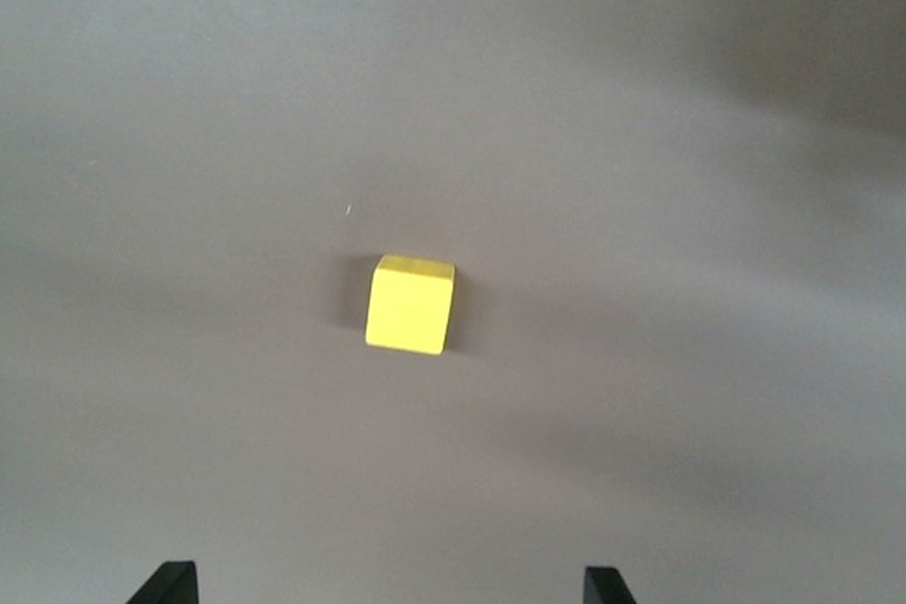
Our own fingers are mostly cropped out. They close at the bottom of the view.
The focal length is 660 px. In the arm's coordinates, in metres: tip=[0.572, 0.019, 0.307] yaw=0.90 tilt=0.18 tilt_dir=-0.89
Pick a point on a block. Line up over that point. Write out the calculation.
Block: pixel (411, 306)
Where the gripper would land: (434, 320)
Error right in the picture ≈ -0.014 m
Error up in the picture ≈ 0.009 m
Picture right, in the arm's axes = (cos(yaw), sin(yaw)) = (cos(0.90), sin(0.90)) = (0.622, 0.783)
Picture up, in the arm's axes = (-sin(yaw), cos(yaw)) = (-0.783, 0.622)
Move = error right · picture right + error up · picture up = -0.014 · (0.622, 0.783) + 0.009 · (-0.783, 0.622) = (-0.016, -0.005) m
Goal = tip + move = (0.572, 0.019) + (-0.016, -0.005) = (0.556, 0.014) m
Distance to move = √((-0.016)² + (-0.005)²) = 0.017 m
Lined up before moving (within 0.02 m)? 0.017 < 0.02, so yes
